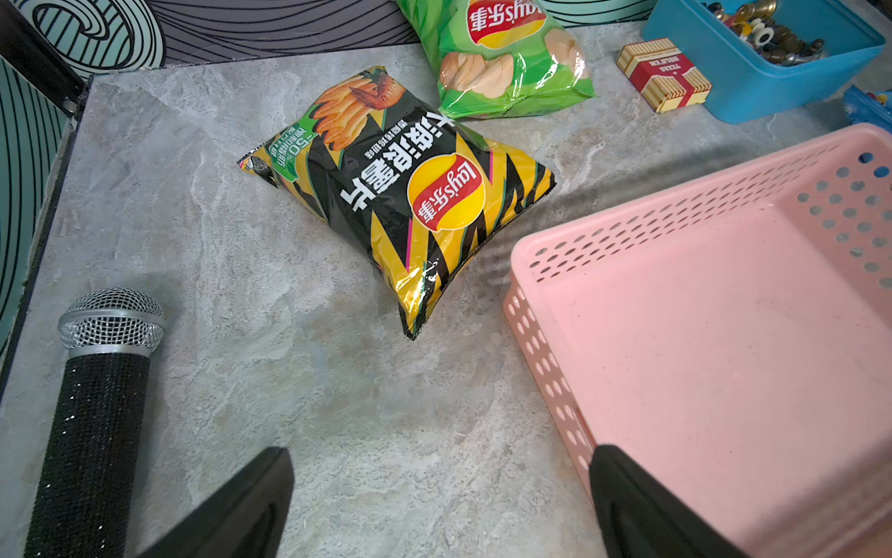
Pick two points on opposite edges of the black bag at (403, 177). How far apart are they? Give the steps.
True size: about 18.4 cm
Edge pixels: (321, 94), (476, 251)
Size in the image = sqrt((476 - 321)^2 + (251 - 94)^2) = 221 px
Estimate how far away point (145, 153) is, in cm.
30.6
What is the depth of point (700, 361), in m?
0.249
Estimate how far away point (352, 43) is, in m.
0.408
